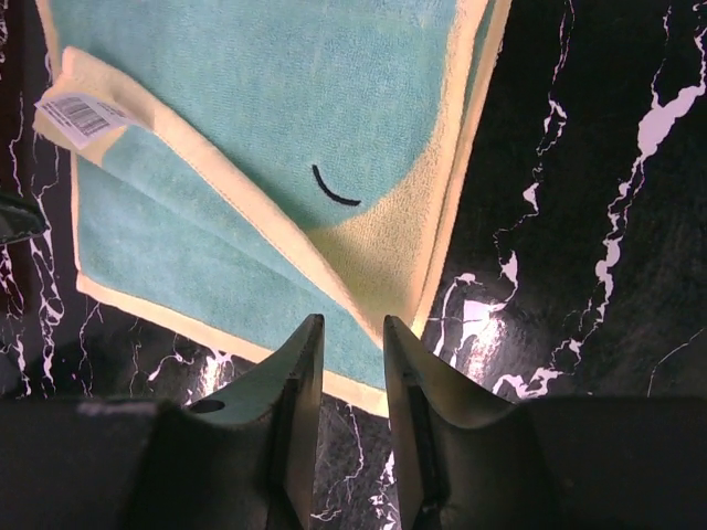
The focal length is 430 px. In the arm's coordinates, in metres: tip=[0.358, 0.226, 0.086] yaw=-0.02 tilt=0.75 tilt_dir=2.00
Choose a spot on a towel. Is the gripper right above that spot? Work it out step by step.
Towel: pixel (271, 149)
Spot straight below the gripper: (405, 283)
Offset right in the image: about -0.069 m
Offset up in the image: about 0.065 m
Image right, in the arm's axes = (cos(yaw), sin(yaw)) = (cos(-0.02), sin(-0.02)) = (1.000, -0.020)
Image up, in the arm's axes = (-sin(yaw), cos(yaw)) = (0.020, 1.000)
Move = offset right * image right + offset up * image up = -0.069 * (1.000, -0.020) + 0.065 * (0.020, 1.000) = (-0.068, 0.066) m
New position = tip + move = (0.358, 0.226) + (-0.068, 0.066) = (0.290, 0.292) m
Distance to move = sqrt((-0.068)^2 + 0.066^2) = 0.095 m
Lined up (within 0.02 m)? 0.095 >= 0.02, so no
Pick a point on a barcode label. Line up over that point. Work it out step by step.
Barcode label: pixel (84, 118)
Spot straight below the gripper: (405, 283)
Offset right in the image: about -0.154 m
Offset up in the image: about 0.081 m
Image right, in the arm's axes = (cos(yaw), sin(yaw)) = (cos(-0.02), sin(-0.02)) = (1.000, -0.020)
Image up, in the arm's axes = (-sin(yaw), cos(yaw)) = (0.020, 1.000)
Move = offset right * image right + offset up * image up = -0.154 * (1.000, -0.020) + 0.081 * (0.020, 1.000) = (-0.152, 0.084) m
New position = tip + move = (0.358, 0.226) + (-0.152, 0.084) = (0.206, 0.310) m
Distance to move = sqrt((-0.152)^2 + 0.084^2) = 0.174 m
Already lined up (within 0.02 m)? 0.174 >= 0.02, so no
